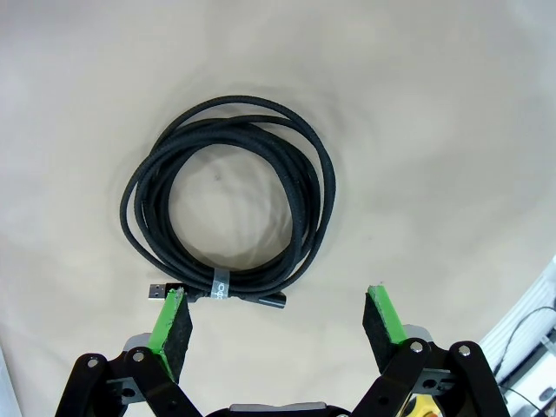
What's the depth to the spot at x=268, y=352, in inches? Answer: Approximately 10.0 inches.
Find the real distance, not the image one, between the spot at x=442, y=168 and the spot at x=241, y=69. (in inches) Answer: Straight line: 6.3 inches.
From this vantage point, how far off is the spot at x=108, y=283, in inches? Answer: I'd estimate 8.3 inches.
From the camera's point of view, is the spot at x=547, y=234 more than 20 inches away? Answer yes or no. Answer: No.
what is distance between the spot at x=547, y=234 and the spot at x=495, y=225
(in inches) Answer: I get 4.2 inches.
